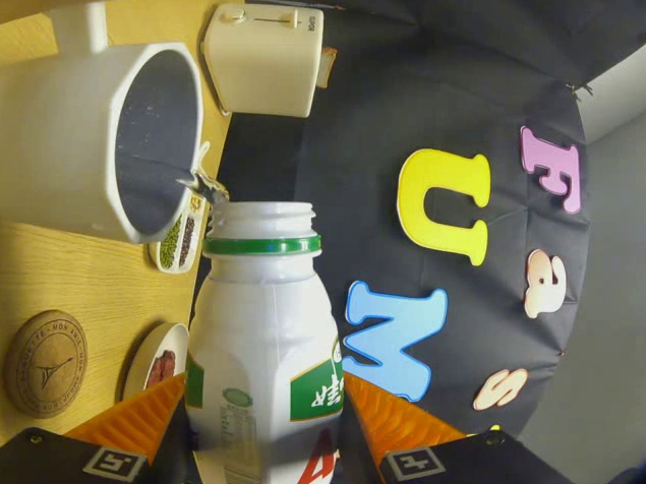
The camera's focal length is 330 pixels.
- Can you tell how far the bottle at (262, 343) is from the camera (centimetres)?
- The camera is separated from the bottle at (262, 343) by 9.6 centimetres.
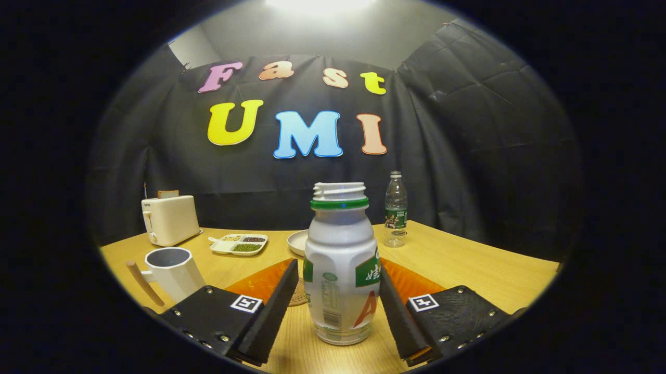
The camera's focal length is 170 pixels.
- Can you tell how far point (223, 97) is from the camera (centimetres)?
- The camera is separated from point (223, 97) by 60.1 centimetres.
